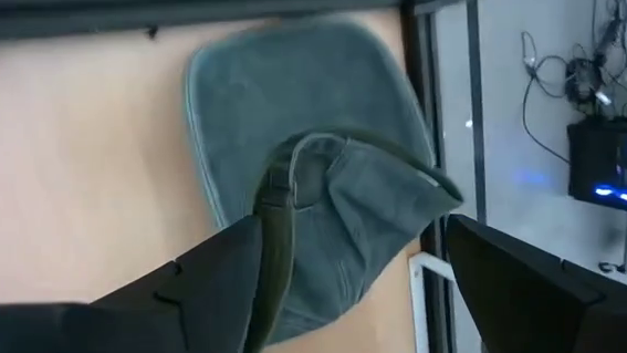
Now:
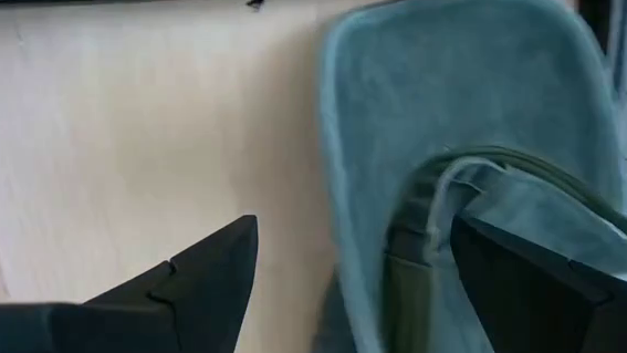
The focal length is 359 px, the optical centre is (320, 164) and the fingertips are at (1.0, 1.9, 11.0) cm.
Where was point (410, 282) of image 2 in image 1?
[279, 221]
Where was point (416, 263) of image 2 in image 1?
[279, 208]
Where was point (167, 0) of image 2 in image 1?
[84, 34]
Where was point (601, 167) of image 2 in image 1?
[413, 135]
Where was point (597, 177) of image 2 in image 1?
[412, 142]
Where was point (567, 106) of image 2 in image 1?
[383, 97]
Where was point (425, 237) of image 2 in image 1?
[288, 189]
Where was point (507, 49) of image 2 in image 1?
[337, 60]
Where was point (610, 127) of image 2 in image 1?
[409, 108]
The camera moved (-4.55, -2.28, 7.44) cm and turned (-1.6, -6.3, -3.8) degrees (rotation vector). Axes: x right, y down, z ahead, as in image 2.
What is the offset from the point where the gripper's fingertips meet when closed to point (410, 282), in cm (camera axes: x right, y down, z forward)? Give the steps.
Match in image 1: (279, 221)
Lens distortion: small
Corrected for the turn = (279, 221) rotated by (1.6, 6.3, 3.8) degrees = (315, 209)
Parallax in x = 315 - 410 = -95 px
Pixels from centre = 315 - 320 = -5 px
Depth = (focal length * move right - pixels from centre * move ahead) / parallax = (359 * (-4.55) - (-5) * 7.44) / (-95) = (-1633.45 - (-37.2)) / (-95) = -1596.25 / (-95) = 16.8 cm
Right of the camera = (x - centre x) * depth / focal length = (410 - 320) * 16.8 / 359 = 4.2 cm
Down from the camera = (y - centre y) * depth / focal length = (282 - 164) * 16.8 / 359 = 5.5 cm
From the fingertips = (right, down, depth) - fingertips = (4.2, 5.5, 16.8) - (1.0, 1.9, 11.0) = (3.2, 3.6, 5.8) cm
Would the fingertips close on that exact spot? no
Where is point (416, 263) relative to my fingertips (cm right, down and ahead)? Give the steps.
Match in image 1: (279, 208)
Lens distortion: small
Corrected for the turn = (279, 208) rotated by (1.6, 6.3, 3.8) degrees = (316, 196)
Parallax in x = 316 - 416 = -100 px
Pixels from centre = 316 - 320 = -4 px
Depth = (focal length * move right - pixels from centre * move ahead) / parallax = (359 * (-4.55) - (-4) * 7.44) / (-100) = (-1633.45 - (-29.76)) / (-100) = -1603.69 / (-100) = 16.0 cm
Right of the camera = (x - centre x) * depth / focal length = (416 - 320) * 16.0 / 359 = 4.3 cm
Down from the camera = (y - centre y) * depth / focal length = (263 - 164) * 16.0 / 359 = 4.4 cm
From the fingertips = (right, down, depth) - fingertips = (4.3, 4.4, 16.0) - (1.0, 1.9, 11.0) = (3.3, 2.5, 5.0) cm
Would the fingertips close on that exact spot? no
